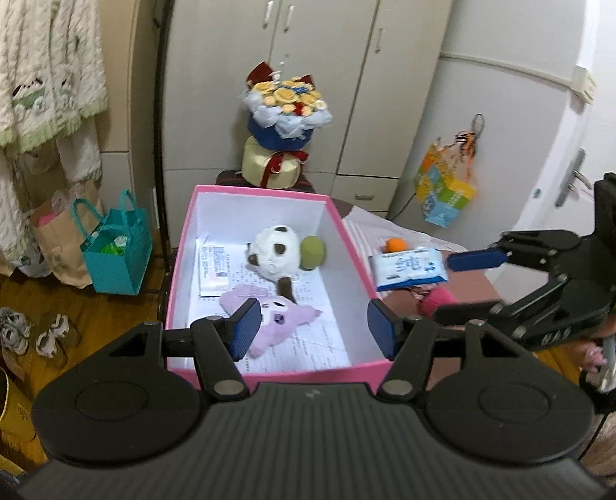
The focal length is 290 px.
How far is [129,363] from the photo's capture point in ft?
0.203

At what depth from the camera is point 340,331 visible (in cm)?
36.3

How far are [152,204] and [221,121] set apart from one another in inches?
23.68

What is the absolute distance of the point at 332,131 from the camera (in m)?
1.069

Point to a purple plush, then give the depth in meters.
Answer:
(277,319), 0.321 meters

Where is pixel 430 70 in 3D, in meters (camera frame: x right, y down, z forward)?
(0.509, -0.708, 0.997)

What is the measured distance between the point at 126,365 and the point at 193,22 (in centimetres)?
99.4

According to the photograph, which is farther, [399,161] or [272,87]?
[399,161]

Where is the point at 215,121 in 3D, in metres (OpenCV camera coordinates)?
(-0.333, -0.403, 0.909)

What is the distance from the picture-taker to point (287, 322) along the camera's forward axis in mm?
325

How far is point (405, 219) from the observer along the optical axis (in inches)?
52.54

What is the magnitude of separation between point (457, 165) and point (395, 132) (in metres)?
0.361

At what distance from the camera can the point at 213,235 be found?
438mm

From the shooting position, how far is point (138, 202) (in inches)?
43.54

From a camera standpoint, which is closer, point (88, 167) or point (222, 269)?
point (222, 269)

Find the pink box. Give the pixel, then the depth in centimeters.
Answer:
[271, 375], 19.3 centimeters

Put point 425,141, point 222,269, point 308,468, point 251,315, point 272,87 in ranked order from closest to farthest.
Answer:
point 308,468, point 251,315, point 222,269, point 272,87, point 425,141

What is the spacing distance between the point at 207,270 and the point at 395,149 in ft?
3.504

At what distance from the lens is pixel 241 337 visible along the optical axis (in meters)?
0.108
